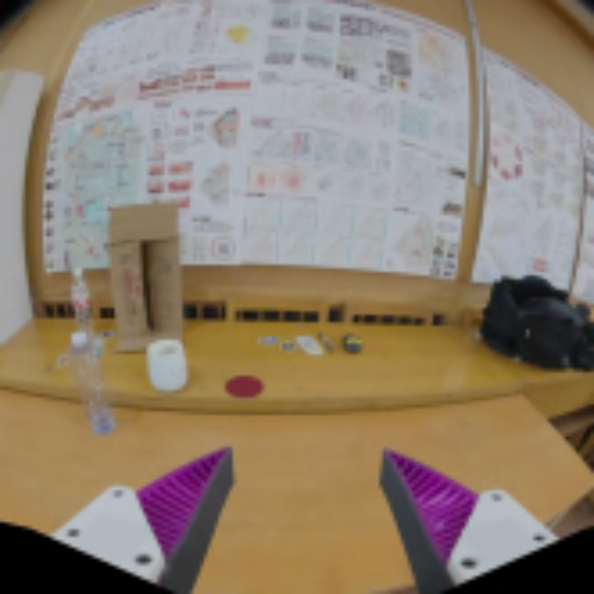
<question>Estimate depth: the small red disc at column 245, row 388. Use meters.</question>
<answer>about 0.699 m</answer>
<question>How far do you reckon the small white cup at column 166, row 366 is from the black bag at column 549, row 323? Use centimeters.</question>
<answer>about 116.8 cm</answer>
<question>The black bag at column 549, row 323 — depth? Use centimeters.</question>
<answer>about 81.3 cm</answer>
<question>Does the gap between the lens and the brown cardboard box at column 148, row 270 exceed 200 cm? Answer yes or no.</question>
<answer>no</answer>
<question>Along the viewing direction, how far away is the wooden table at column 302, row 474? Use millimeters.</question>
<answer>about 517 mm</answer>
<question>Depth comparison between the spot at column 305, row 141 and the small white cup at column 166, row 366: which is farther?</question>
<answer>the spot at column 305, row 141</answer>
